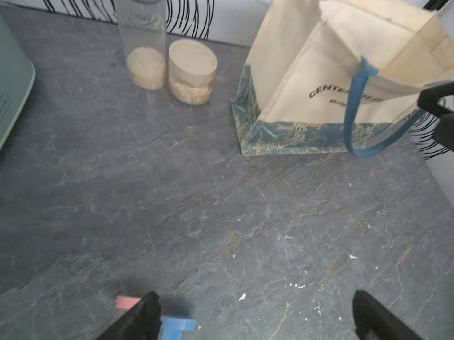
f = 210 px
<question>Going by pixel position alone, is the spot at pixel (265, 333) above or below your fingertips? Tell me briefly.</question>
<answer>In the picture, the spot at pixel (265, 333) is below the fingertips.</answer>
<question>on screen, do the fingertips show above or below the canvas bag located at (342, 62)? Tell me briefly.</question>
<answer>In the photo, the fingertips are below the canvas bag located at (342, 62).</answer>
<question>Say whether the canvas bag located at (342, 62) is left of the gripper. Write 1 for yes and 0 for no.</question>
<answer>0</answer>
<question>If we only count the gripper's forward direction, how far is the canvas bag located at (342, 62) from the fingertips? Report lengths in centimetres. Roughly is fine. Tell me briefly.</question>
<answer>The axial distance from the jaws to the canvas bag located at (342, 62) is 22cm.</answer>
